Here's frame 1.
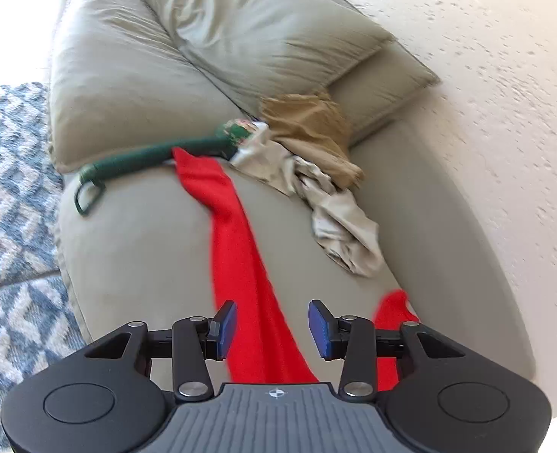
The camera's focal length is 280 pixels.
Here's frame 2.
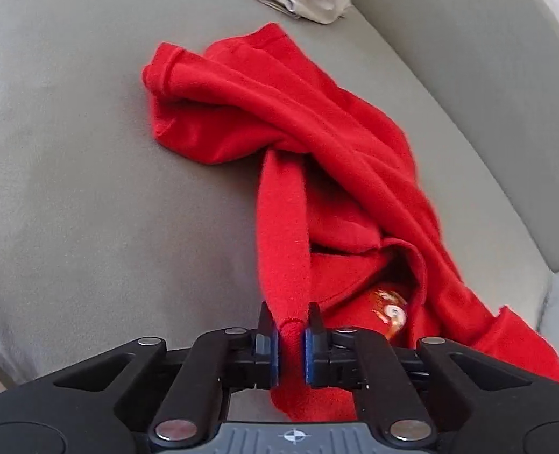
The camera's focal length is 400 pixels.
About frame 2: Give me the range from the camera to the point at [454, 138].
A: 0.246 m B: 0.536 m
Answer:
B
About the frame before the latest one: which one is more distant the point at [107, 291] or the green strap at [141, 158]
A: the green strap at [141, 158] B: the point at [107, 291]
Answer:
A
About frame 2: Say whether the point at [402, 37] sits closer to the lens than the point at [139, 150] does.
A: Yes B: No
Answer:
B
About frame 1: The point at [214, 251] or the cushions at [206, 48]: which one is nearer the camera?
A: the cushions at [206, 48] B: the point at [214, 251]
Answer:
B
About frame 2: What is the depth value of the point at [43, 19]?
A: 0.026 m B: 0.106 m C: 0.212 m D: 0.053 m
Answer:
C
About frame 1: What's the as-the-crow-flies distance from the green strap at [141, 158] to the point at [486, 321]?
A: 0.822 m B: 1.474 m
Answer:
A
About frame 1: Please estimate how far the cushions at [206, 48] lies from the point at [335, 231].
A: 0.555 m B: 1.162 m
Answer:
A
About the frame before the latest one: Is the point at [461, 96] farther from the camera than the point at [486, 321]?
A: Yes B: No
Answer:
A
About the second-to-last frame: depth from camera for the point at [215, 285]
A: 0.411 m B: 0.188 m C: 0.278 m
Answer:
C
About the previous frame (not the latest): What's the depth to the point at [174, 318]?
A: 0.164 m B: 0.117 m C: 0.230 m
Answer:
C
